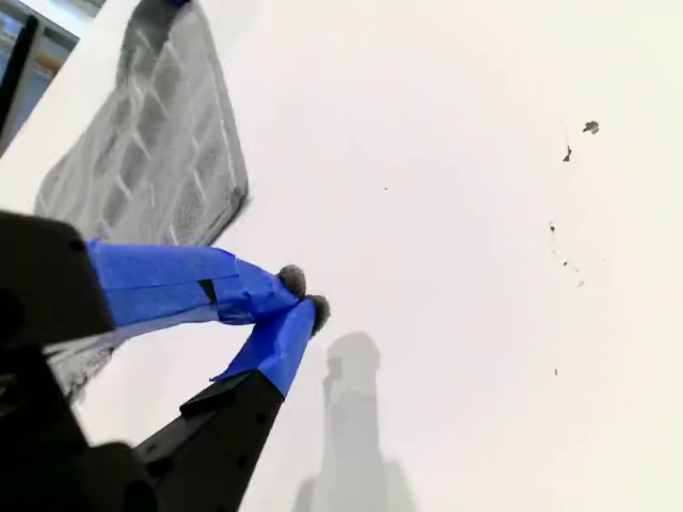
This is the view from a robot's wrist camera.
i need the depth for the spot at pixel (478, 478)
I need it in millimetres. 121mm
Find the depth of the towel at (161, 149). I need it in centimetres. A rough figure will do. 33cm
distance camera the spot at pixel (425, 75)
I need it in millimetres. 179mm
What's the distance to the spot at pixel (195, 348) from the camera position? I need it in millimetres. 227mm
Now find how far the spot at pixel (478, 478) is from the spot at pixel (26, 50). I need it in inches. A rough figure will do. 64in
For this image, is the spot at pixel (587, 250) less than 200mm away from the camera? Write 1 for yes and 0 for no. 1
